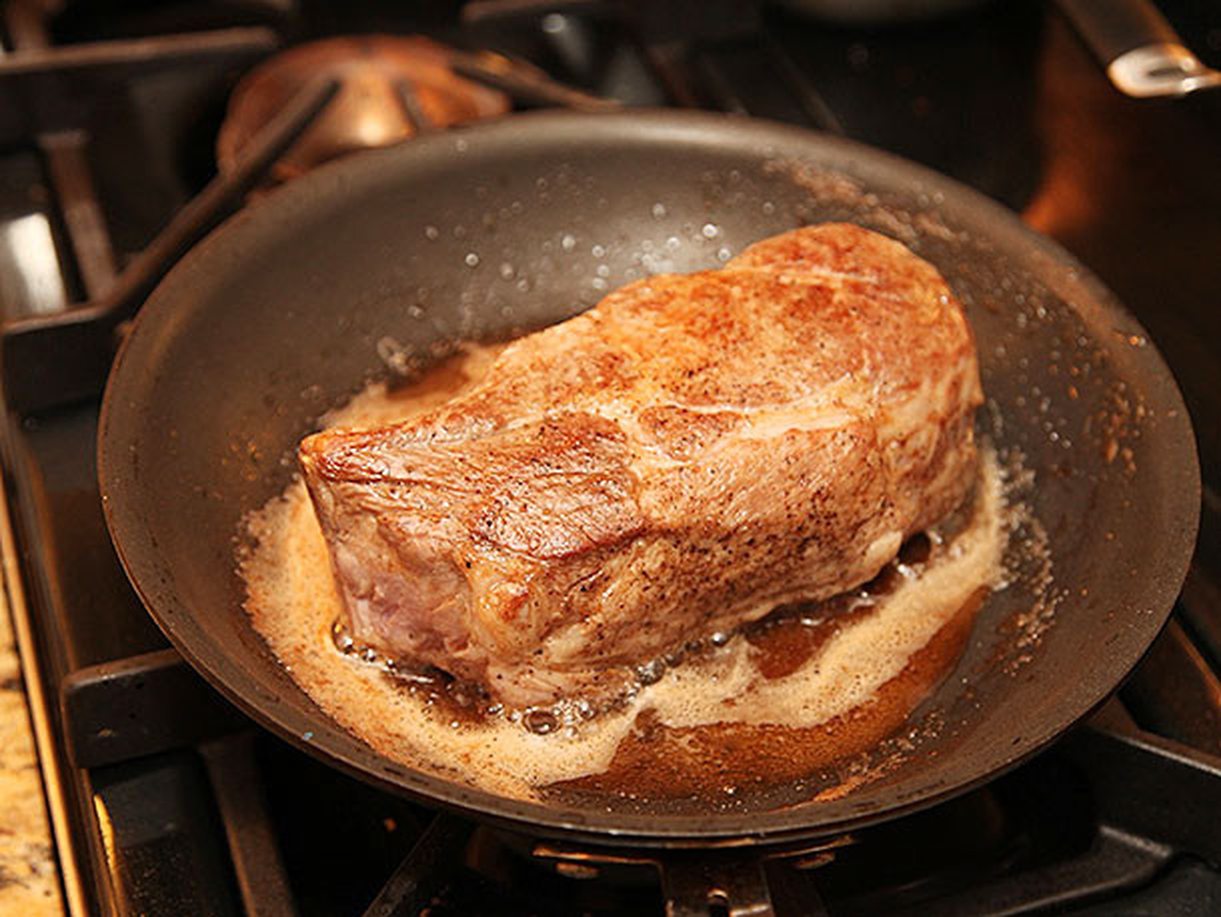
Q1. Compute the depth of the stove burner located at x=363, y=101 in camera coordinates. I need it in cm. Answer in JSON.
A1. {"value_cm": 70.1}

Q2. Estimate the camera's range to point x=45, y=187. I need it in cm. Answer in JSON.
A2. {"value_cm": 68.0}

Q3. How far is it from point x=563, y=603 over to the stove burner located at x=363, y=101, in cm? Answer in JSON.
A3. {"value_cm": 24.5}

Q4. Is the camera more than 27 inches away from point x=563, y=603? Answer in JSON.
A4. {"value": false}

